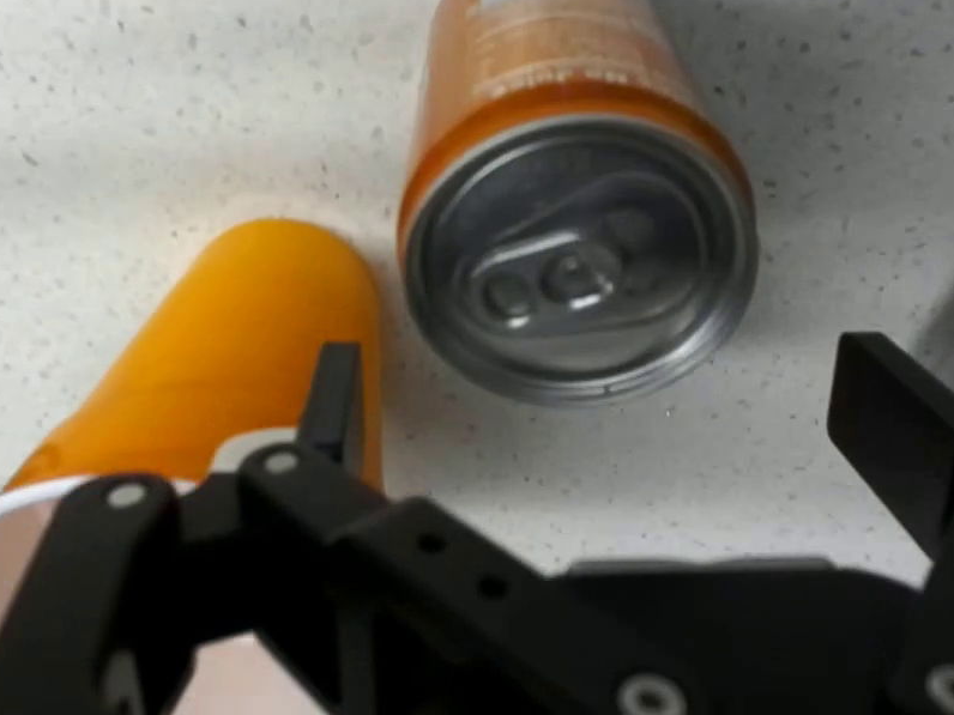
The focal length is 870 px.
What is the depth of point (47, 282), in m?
0.269
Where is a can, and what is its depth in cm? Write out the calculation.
Pixel: (577, 210)
Edges: (401, 267), (698, 99)
Apparent size = sqrt((698 - 401)**2 + (267 - 99)**2) = 341 px
Actual size ~ 5.1 cm
Depth = focal length * actual size / apparent size = 870 * 5.1 / 341 = 13.0 cm
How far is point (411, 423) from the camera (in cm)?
29.5
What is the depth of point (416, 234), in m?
0.133
